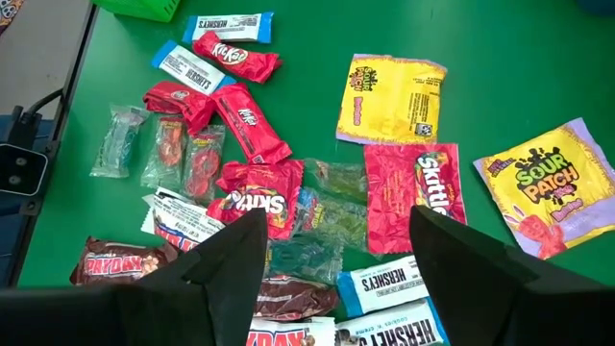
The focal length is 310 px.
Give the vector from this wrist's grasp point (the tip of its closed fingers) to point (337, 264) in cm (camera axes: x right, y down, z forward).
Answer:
(1.3, 5.2, 12.8)

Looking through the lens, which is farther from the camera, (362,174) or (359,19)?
(359,19)

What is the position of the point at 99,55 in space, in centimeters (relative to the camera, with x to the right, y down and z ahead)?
(-23.3, -13.1, 34.7)

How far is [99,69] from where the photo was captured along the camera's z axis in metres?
0.342

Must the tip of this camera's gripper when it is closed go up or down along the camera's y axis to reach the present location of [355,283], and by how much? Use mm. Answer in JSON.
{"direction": "down", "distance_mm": 63}

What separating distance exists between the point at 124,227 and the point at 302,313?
0.612 feet

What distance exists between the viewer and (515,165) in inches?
8.87

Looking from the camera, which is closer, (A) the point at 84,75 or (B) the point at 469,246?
(B) the point at 469,246

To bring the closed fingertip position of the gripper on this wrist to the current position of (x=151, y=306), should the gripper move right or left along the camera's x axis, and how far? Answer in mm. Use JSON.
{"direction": "left", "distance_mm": 31}

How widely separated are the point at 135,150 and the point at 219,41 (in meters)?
0.133

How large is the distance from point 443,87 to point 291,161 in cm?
14.1

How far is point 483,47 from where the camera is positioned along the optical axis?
260 millimetres

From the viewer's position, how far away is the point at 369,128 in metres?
0.258

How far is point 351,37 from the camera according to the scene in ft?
0.941

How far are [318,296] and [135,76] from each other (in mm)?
290

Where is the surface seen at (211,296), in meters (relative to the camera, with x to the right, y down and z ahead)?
(-0.018, 0.024, 0.061)

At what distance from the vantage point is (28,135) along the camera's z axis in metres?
0.304

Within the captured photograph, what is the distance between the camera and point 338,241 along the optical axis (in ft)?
0.776

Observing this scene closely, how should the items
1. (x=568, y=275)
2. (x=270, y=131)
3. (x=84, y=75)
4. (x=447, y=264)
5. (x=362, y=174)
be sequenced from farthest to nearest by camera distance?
(x=84, y=75)
(x=270, y=131)
(x=362, y=174)
(x=447, y=264)
(x=568, y=275)

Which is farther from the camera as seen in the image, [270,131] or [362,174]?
[270,131]

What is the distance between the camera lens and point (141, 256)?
10.04 inches

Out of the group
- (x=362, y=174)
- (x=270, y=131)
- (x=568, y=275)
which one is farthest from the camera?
(x=270, y=131)

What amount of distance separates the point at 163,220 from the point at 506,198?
0.862 feet

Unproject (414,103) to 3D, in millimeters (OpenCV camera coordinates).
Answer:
(87, -55, 250)

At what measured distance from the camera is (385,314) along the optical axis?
0.715ft

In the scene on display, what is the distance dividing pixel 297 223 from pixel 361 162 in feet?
0.236

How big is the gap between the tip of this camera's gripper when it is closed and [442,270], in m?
0.037
